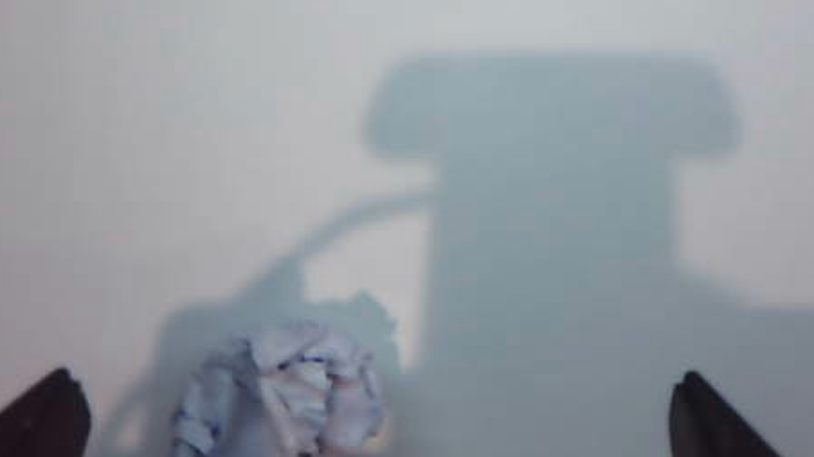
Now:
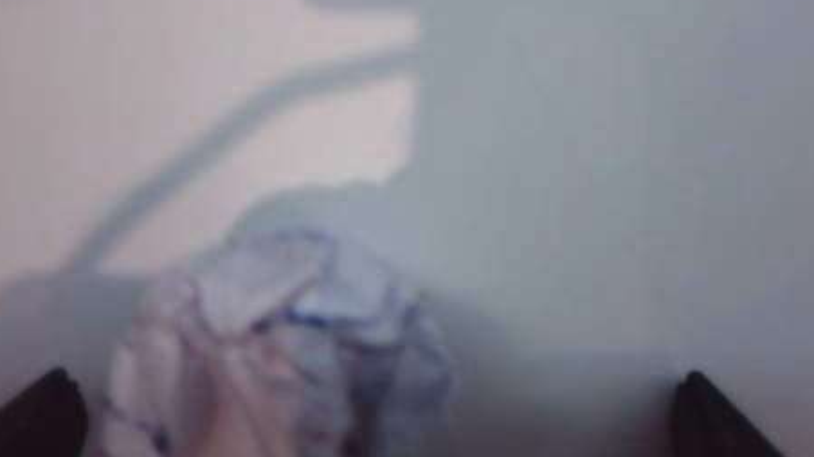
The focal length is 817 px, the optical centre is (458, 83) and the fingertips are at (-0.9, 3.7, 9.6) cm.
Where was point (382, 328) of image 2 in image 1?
[349, 369]
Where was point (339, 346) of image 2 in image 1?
[326, 376]
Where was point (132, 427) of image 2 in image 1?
[198, 424]
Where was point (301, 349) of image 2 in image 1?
[308, 375]
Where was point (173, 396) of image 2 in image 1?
[227, 406]
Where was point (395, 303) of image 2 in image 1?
[355, 359]
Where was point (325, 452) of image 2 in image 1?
[309, 440]
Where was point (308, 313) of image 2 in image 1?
[312, 356]
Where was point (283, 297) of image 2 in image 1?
[297, 350]
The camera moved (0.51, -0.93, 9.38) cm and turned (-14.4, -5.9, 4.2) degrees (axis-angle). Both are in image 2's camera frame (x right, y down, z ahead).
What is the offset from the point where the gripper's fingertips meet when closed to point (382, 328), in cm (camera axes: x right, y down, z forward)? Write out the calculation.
Same point in image 1: (349, 369)
Lens distortion: small
Without the rotation = (349, 369) rotated by (14.4, 5.9, -4.2) degrees = (450, 155)
Shift in y = 155 - 328 = -173 px
Pixels from centre = 155 - 83 = 72 px
Depth = (focal length * move down - pixels from centre * move ahead) / shift = (817 * (-0.93) - 72 * 9.38) / (-173) = (-759.81 - 675.36) / (-173) = -1435.17 / (-173) = 8.3 cm
Right of the camera = (x - centre x) * depth / focal length = (382 - 458) * 8.3 / 817 = -0.8 cm
Down from the camera = (y - centre y) * depth / focal length = (328 - 83) * 8.3 / 817 = 2.5 cm
Offset = (right, down, depth) - fingertips = (-0.8, 2.5, 8.3) - (-0.9, 3.7, 9.6) = (0.1, -1.2, -1.3) cm
Between the fingers? maybe
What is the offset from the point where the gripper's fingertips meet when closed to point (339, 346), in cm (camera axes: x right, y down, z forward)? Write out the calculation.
Same point in image 1: (326, 376)
Lens distortion: small
Without the rotation = (326, 376) rotated by (14.4, 5.9, -4.2) degrees = (430, 163)
Shift in y = 163 - 346 = -183 px
Pixels from centre = 163 - 83 = 80 px
Depth = (focal length * move down - pixels from centre * move ahead) / shift = (817 * (-0.93) - 80 * 9.38) / (-183) = (-759.81 - 750.4) / (-183) = -1510.21 / (-183) = 8.3 cm
Right of the camera = (x - centre x) * depth / focal length = (339 - 458) * 8.3 / 817 = -1.2 cm
Down from the camera = (y - centre y) * depth / focal length = (346 - 83) * 8.3 / 817 = 2.7 cm
Offset = (right, down, depth) - fingertips = (-1.2, 2.7, 8.3) - (-0.9, 3.7, 9.6) = (-0.3, -1.0, -1.3) cm
Between the fingers? maybe
